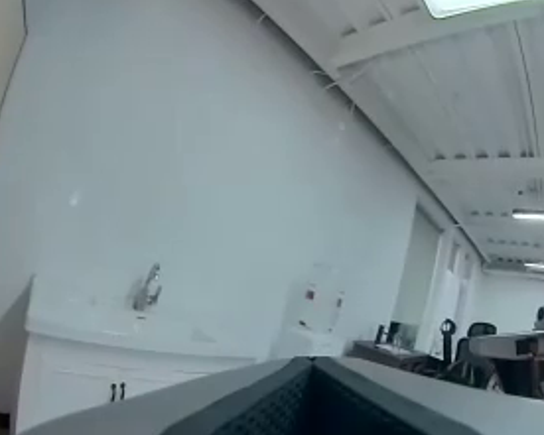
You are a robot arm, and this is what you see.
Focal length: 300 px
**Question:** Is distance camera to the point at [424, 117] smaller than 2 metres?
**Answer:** No.

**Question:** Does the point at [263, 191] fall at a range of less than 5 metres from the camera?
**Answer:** Yes.

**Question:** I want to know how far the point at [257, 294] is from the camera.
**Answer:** 2.01 metres.

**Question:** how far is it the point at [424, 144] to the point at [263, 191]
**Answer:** 2.15 metres.

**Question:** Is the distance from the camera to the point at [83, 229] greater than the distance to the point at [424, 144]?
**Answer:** No.

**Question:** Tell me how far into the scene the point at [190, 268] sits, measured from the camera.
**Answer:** 1.70 metres.

